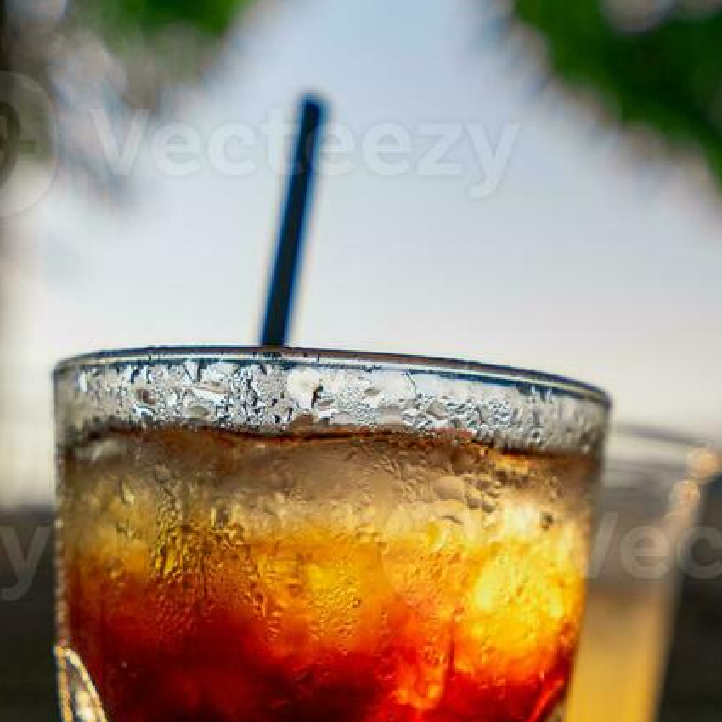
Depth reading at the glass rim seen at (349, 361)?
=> The depth is 35.3 cm.
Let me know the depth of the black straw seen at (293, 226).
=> Somewhere near 39.1 cm.
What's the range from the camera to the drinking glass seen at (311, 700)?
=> Around 36.2 cm.
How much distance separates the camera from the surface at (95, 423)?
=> That's 37.6 cm.
